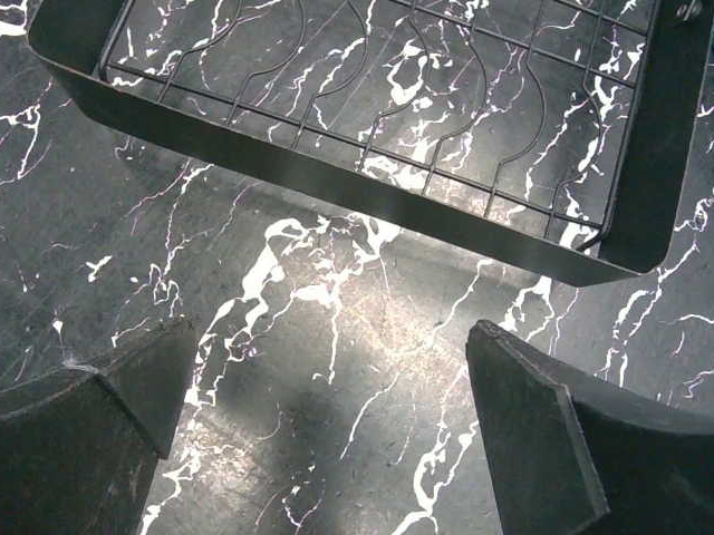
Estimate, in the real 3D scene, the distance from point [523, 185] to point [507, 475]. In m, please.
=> Around 0.211 m.
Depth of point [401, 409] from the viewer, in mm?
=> Around 258 mm.
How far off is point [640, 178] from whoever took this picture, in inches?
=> Around 9.9 in.
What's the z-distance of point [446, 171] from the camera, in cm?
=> Around 28.2 cm.
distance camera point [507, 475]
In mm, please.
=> Around 111 mm.
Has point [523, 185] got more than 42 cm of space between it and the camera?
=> No.
